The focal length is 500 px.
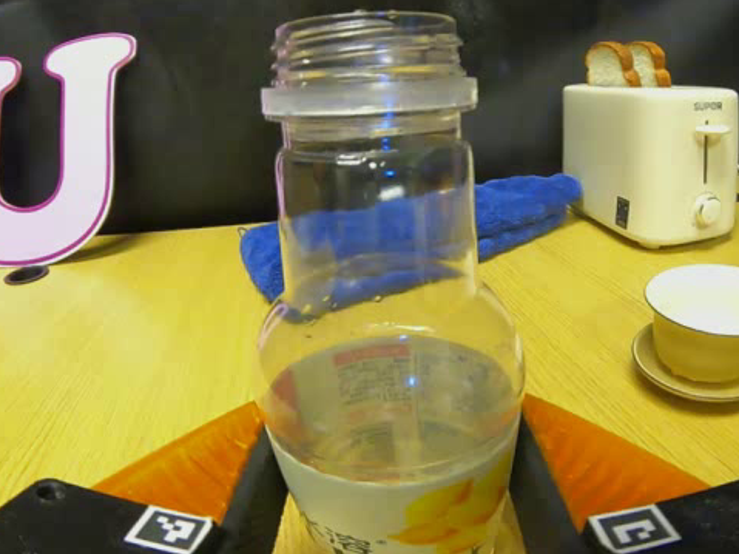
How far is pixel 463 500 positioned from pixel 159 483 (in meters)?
0.067

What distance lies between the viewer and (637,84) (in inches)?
16.05

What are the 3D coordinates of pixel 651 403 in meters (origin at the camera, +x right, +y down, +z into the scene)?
(0.140, 0.081, 0.216)

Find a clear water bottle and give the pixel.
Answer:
(389, 361)

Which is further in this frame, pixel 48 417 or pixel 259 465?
pixel 48 417

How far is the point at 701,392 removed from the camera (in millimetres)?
195

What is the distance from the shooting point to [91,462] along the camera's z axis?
20.5cm

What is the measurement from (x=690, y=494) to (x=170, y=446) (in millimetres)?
117

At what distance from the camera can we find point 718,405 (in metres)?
0.199

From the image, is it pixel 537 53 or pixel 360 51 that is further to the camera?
pixel 537 53

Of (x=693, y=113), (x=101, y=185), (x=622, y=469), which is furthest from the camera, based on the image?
(x=101, y=185)

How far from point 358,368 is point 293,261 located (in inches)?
1.02

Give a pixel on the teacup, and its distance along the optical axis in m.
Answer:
[722, 318], 0.202 m

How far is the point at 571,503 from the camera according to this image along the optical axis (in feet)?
0.284

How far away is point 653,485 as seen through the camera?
0.284 feet

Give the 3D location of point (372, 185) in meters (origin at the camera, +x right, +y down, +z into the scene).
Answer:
(0.000, -0.017, 0.080)

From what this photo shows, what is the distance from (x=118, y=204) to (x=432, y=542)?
1.920ft

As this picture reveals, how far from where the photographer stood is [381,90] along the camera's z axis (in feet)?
0.241

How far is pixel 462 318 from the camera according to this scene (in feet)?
0.313
